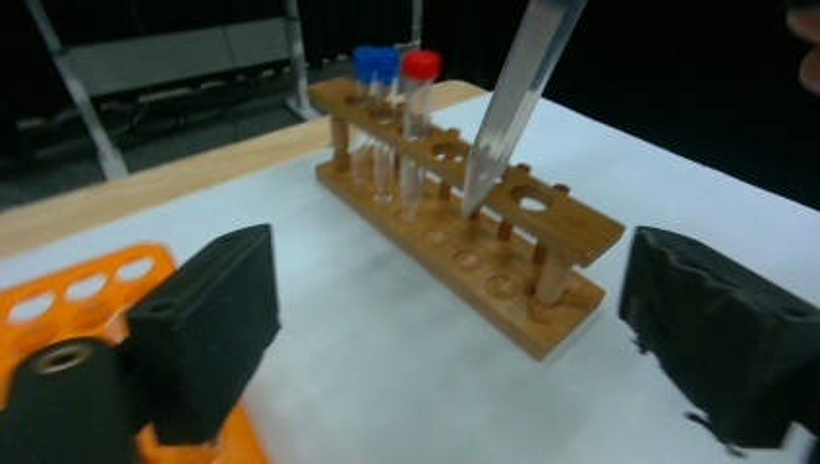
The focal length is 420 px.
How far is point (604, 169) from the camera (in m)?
0.406
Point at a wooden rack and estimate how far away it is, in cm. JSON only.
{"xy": [505, 254], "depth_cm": 28.9}
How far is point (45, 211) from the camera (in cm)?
35.7
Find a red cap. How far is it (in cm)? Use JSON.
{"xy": [420, 60], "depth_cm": 23.9}
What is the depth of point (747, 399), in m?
0.062
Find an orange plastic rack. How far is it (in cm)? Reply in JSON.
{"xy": [70, 304], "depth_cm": 20.2}
